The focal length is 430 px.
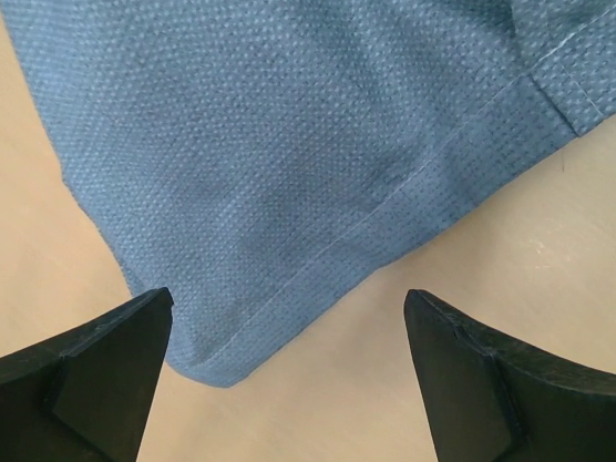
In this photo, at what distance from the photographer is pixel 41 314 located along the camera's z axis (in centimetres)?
26.7

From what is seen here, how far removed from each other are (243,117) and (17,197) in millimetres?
180

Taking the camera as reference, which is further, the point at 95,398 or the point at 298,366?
the point at 298,366

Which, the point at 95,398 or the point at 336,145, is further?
the point at 336,145

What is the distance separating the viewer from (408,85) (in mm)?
133

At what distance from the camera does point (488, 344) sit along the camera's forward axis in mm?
92

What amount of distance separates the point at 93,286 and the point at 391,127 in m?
0.195

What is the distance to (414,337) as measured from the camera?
14.0 cm

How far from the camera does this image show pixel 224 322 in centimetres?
19.5

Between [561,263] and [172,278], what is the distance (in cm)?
15.7

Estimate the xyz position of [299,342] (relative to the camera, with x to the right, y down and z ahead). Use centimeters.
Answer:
(-0.4, 5.5, 21.0)

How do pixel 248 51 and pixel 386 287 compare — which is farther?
pixel 386 287

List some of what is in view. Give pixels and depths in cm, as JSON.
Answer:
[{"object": "pillowcase", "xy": [280, 144], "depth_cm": 15.0}]

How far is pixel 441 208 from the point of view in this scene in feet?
0.481

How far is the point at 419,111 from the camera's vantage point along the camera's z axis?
13.5 centimetres

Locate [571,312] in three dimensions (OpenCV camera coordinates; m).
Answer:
(0.103, 0.032, 0.168)

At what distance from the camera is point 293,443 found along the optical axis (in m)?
0.227
